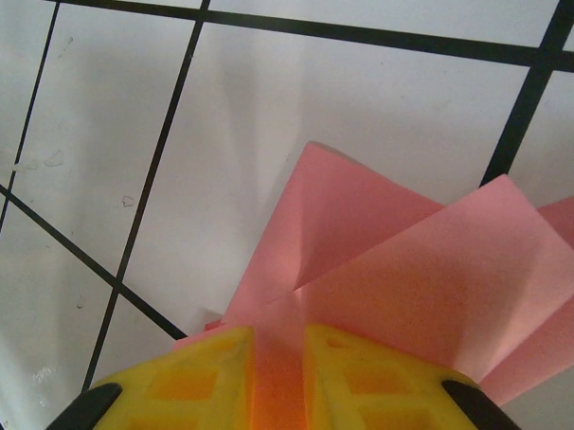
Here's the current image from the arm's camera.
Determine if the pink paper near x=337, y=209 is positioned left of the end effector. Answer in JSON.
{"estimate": false}
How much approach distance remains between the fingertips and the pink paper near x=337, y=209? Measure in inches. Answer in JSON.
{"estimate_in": 0.6}
